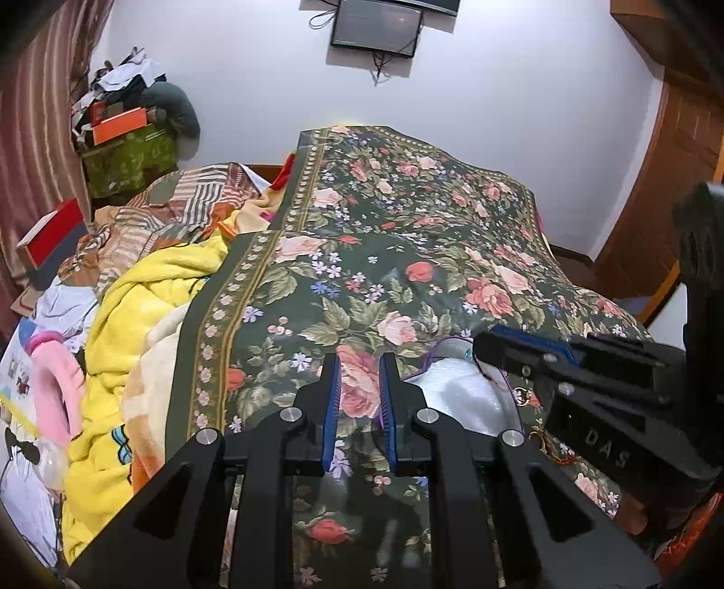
I need to know which of the purple-rimmed box seen at [457, 390] and pixel [401, 123] is farther from the camera.
Answer:
pixel [401, 123]
I need to know which of pixel [471, 446] and the floral bedspread seen at [398, 254] is farther from the camera.
Answer:
the floral bedspread seen at [398, 254]
I need to know which of pixel [427, 442] and pixel [276, 340] is farther from the camera.
Answer:
pixel [276, 340]
I need to know which of pixel [280, 147] and pixel [584, 300] is farther from the camera.
Answer:
pixel [280, 147]
depth from camera for pixel [540, 85]
(in cm)
Answer:
100.9 cm
Kindly provide the distance between the purple-rimmed box seen at [457, 390] and the floral bedspread seen at [398, 254]. (in cm)
Answer:
15.9 cm
